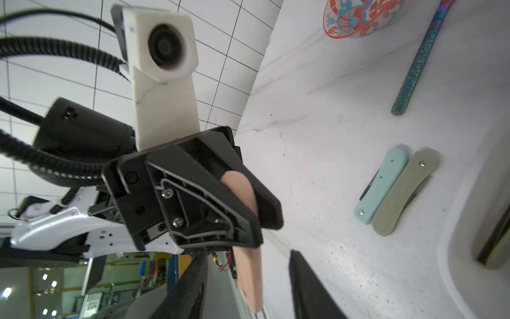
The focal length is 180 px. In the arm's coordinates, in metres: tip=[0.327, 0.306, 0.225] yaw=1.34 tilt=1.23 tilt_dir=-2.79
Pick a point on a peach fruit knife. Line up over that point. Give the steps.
Peach fruit knife: at (247, 273)
Where the gripper would land: (254, 261)
Gap right in the image ≈ -0.014 m
Gap up in the image ≈ -0.006 m
Image right, in the arm's axes = (cos(yaw), sin(yaw)) = (cos(1.34), sin(1.34)) = (0.229, 0.973)
Image up, in the arm's axes = (-sin(yaw), cos(yaw)) = (-0.973, 0.229)
Move = gap right * image right + gap up * image up = -0.014 * (0.229, 0.973) + (-0.006) * (-0.973, 0.229) = (0.003, -0.015) m
Target = tip + move = (0.327, 0.306) + (0.003, -0.015) = (0.330, 0.291) m
Length of the move = sqrt(0.003^2 + (-0.015)^2) = 0.015 m
Lined up already (within 0.02 m)? 0.015 < 0.02, so yes
